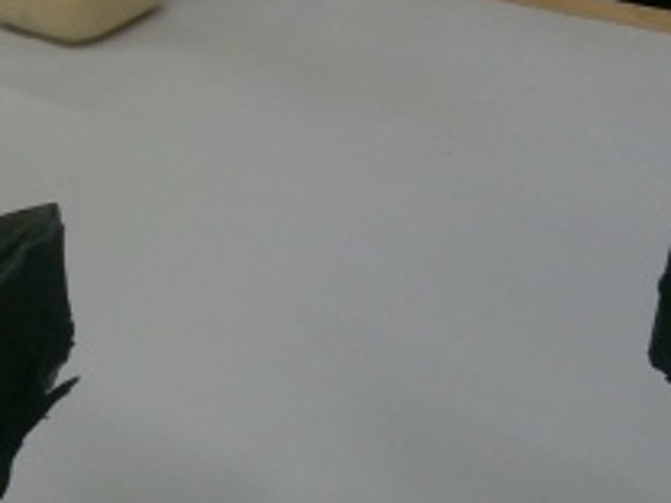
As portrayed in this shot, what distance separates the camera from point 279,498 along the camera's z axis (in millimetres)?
171

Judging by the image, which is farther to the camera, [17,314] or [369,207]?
[369,207]

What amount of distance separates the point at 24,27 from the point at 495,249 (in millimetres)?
271

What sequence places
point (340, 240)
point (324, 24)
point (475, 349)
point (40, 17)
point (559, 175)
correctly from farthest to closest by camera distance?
1. point (324, 24)
2. point (40, 17)
3. point (559, 175)
4. point (340, 240)
5. point (475, 349)

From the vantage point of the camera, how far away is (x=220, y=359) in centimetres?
20.2

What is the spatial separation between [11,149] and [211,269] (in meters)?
0.11

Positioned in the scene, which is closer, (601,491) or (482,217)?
(601,491)

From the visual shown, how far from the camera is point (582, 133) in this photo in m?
0.31

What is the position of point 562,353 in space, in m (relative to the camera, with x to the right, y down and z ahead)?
(0.066, 0.029, 0.211)

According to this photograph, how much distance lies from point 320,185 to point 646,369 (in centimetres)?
12.7

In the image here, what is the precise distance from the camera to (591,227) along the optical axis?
25.8 centimetres

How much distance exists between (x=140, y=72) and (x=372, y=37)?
12.7cm

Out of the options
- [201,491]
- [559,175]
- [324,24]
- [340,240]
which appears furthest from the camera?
[324,24]

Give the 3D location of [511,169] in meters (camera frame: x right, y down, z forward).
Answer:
(0.070, -0.033, 0.283)

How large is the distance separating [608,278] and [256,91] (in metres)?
0.17

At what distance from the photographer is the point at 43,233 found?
8.2cm

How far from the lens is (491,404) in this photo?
19.6 centimetres

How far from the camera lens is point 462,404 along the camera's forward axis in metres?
0.20

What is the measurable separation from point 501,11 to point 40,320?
38.8cm

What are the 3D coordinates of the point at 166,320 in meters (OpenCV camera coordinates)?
(-0.051, 0.021, 0.211)

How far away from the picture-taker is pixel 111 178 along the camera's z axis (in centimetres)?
26.4

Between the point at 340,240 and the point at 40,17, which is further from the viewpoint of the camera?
the point at 40,17

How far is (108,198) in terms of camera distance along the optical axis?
255 mm
